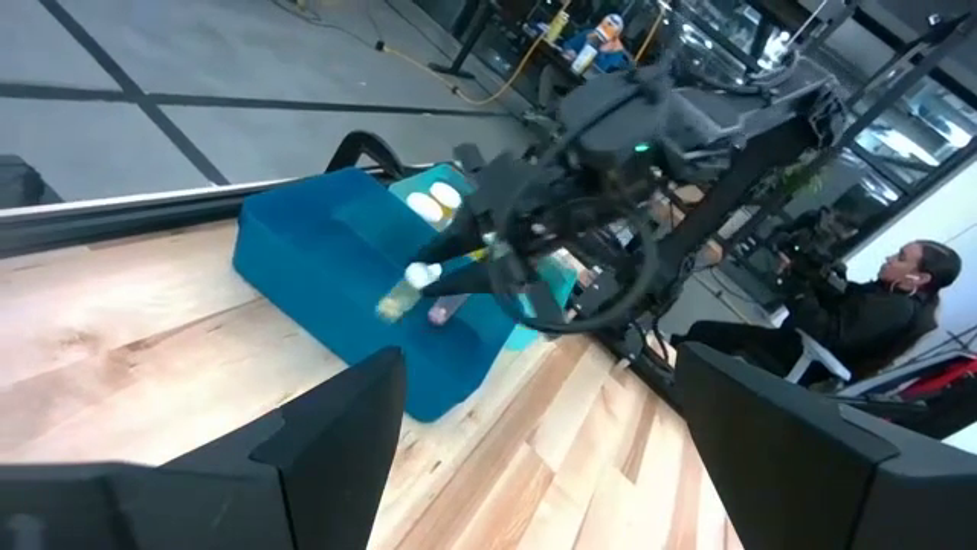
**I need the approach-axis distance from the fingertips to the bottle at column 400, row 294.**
Measured along the approach axis, the fingertips are short of the bottle at column 400, row 294 by 31.7 cm.

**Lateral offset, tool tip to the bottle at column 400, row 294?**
The lateral shift required before the jaws line up with the bottle at column 400, row 294 is 9.4 cm to the left.

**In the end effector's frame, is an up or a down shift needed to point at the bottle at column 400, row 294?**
In gripper coordinates, pointing straight at the bottle at column 400, row 294 requires the gripper to move down.

